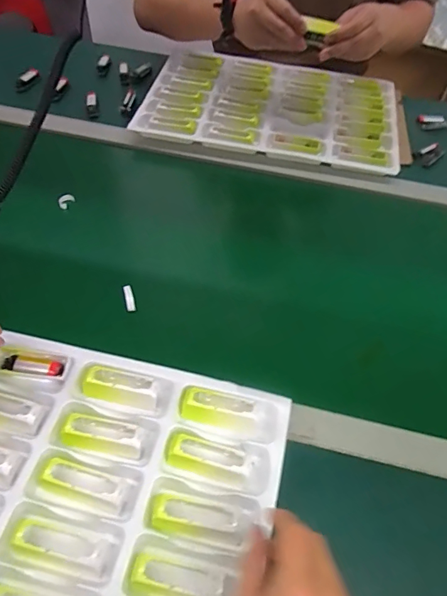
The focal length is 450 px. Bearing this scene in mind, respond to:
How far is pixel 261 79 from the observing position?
2.914 feet

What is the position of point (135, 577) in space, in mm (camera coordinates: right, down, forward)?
(-72, 228, 368)

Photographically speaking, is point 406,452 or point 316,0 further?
point 316,0

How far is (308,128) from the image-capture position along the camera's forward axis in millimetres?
789

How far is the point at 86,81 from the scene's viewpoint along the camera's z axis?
2.908ft

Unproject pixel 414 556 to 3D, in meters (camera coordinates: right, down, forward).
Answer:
(0.192, 0.259, 0.452)

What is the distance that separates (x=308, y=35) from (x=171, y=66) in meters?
0.308

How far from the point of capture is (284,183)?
76.1 cm

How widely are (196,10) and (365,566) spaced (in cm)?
91.7

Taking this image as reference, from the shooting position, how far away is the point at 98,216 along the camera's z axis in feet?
2.287

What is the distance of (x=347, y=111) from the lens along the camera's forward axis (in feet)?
2.717

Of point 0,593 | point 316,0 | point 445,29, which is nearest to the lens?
point 0,593

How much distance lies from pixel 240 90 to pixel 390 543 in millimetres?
773

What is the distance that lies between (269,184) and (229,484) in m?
0.498

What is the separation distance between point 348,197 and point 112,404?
1.631 ft

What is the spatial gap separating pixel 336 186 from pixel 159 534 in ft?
1.909

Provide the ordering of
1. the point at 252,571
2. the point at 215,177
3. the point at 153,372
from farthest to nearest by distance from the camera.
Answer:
the point at 215,177 → the point at 153,372 → the point at 252,571

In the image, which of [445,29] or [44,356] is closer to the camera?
[44,356]

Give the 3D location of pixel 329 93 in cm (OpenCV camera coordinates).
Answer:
(20.3, -39.4, 86.7)

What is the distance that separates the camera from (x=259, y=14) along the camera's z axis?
0.687m

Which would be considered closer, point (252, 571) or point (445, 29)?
point (252, 571)

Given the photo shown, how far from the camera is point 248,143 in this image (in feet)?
2.507

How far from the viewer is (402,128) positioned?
0.815 metres
